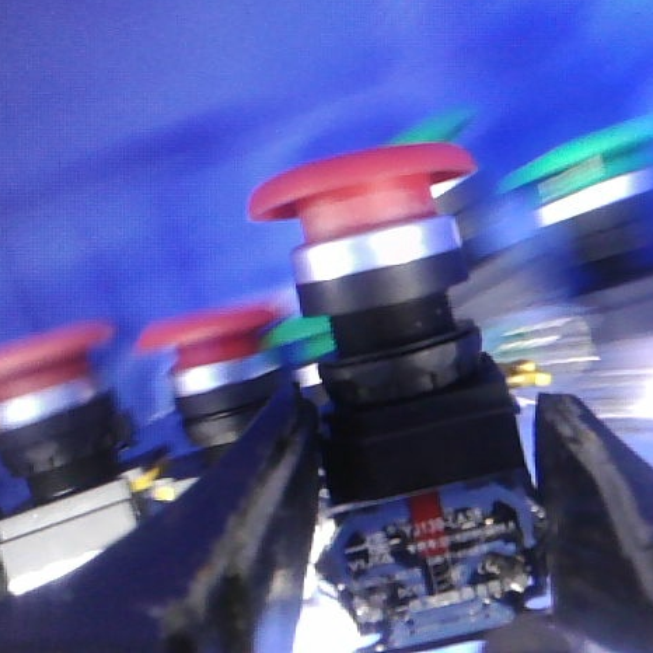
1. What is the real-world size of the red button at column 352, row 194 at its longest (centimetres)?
About 4.0 cm, I think.
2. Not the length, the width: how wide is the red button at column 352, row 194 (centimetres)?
Something like 1.2 cm.
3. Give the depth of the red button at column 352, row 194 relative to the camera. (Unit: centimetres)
About 11.3 cm from the camera.
